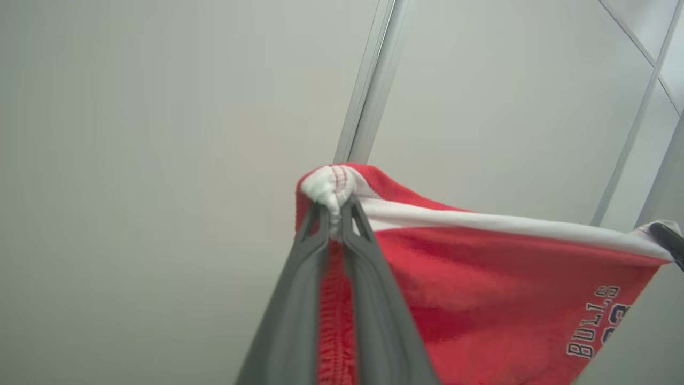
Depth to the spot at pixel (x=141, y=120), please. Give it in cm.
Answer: 34 centimetres
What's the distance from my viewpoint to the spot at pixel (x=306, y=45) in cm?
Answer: 40 centimetres
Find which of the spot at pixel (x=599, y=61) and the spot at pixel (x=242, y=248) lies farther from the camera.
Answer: the spot at pixel (x=599, y=61)
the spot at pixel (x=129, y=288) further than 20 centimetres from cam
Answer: yes
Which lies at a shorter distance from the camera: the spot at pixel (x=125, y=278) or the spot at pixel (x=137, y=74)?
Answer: the spot at pixel (x=137, y=74)
